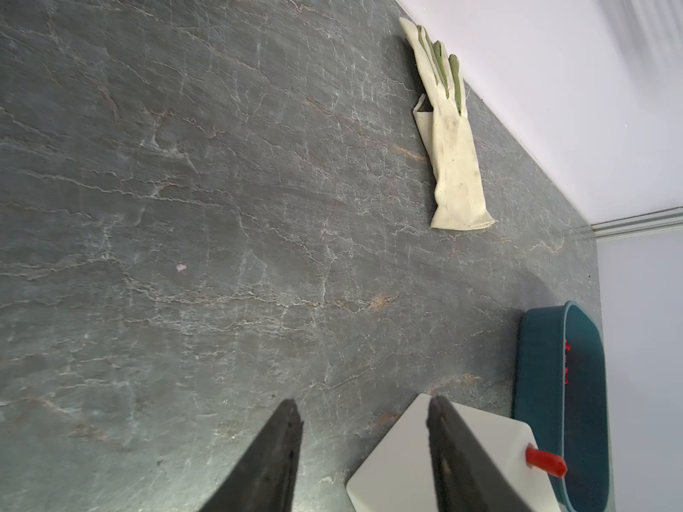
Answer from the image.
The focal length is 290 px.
At what distance from the camera does point (x=458, y=311) appear? Approx. 35.0 cm
is point (x=68, y=111) closer than 7.3 cm to the camera
(Y/N) N
Give me the range from the camera to point (x=362, y=413). Approx. 25.6 cm
i need the depth for point (x=678, y=262) Approx. 59.5 cm
Find the distance between point (x=518, y=132) and the camera. Approx. 51.6 cm
How far would I have to move to get from point (x=68, y=111) to point (x=458, y=311) in a straight line? Approx. 37.9 cm
Depth estimate for point (x=558, y=66), please. Approx. 41.8 cm
camera to point (x=220, y=257) distance pls Approx. 21.0 cm
